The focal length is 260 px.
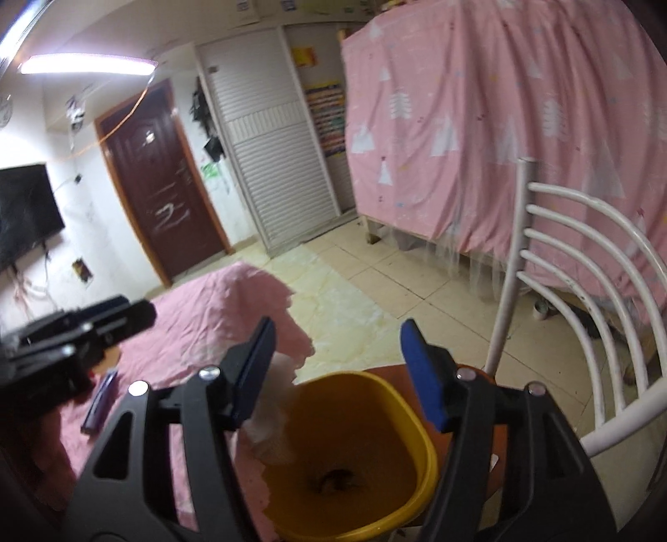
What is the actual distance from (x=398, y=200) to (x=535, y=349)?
1.058m

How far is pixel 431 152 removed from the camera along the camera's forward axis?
3.666 ft

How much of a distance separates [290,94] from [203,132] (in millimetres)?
954

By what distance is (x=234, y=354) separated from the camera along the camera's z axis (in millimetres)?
87

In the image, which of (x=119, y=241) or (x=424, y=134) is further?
(x=119, y=241)

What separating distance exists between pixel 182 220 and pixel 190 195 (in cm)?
27.0

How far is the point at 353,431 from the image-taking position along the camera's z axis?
37.0 centimetres

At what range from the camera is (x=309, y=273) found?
1830 millimetres

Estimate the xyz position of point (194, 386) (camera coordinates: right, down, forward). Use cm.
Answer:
(-4.6, 3.9, 6.6)

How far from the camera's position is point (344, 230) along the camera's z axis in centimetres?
228.1

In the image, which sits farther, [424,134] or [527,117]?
[424,134]

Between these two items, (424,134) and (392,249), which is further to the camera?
(392,249)

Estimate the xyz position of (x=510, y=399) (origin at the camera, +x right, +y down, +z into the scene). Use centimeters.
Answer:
(5.7, 4.5, 6.1)

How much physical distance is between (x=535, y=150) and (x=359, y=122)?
3.488ft

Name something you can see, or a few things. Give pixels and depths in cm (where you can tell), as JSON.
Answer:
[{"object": "yellow bin", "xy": [399, 420]}, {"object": "pink-clothed table", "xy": [199, 317], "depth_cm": 30.2}, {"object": "crumpled white tissue", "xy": [275, 412]}, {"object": "curtained bunk", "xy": [501, 125], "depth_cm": 80.1}]

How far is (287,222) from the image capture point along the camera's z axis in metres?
2.168

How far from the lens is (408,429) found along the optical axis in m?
0.266

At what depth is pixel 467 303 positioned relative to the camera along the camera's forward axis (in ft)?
3.804
